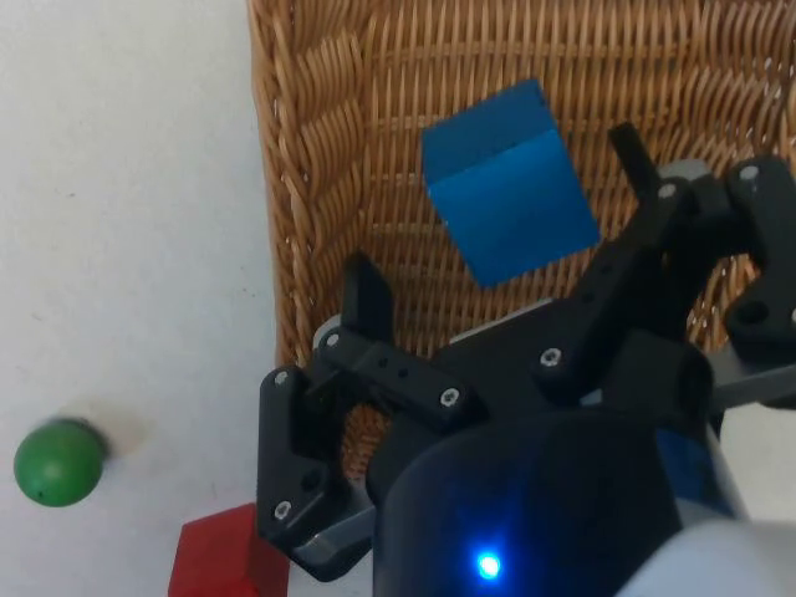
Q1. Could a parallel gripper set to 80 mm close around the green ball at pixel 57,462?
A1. Yes.

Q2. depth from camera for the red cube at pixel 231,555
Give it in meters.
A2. 0.429 m.

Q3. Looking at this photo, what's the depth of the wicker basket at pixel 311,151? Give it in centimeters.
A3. 27.0 cm.

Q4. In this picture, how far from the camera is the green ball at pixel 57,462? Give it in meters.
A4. 0.383 m.

